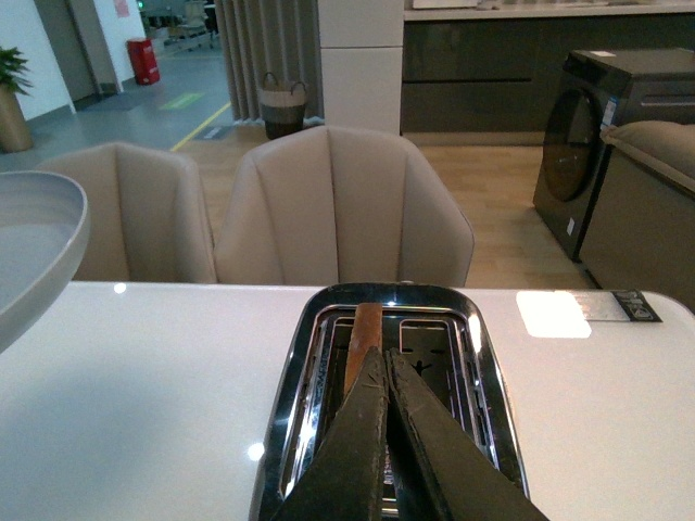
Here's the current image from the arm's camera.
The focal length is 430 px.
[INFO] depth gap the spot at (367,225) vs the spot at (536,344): 30.3 centimetres
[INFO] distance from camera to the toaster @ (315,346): 33.8 centimetres
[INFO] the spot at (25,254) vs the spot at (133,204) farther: the spot at (133,204)
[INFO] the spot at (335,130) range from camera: 89.1 centimetres
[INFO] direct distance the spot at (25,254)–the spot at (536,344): 58.5 centimetres
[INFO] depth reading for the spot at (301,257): 89.6 centimetres
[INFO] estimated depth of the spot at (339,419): 7.4 centimetres
